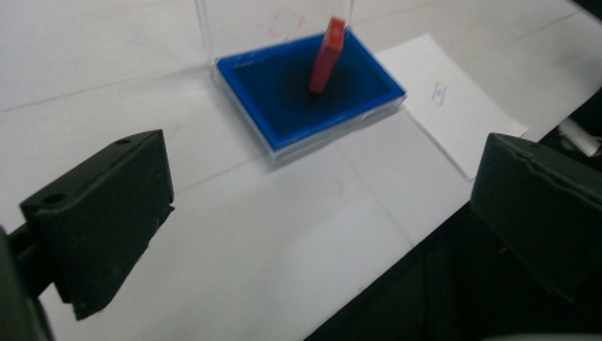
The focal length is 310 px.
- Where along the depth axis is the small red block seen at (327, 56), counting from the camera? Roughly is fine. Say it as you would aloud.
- twenty centimetres
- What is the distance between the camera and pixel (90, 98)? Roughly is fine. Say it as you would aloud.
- twenty centimetres
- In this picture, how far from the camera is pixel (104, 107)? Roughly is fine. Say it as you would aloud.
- twenty centimetres
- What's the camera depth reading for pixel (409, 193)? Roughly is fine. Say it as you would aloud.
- twenty-three centimetres
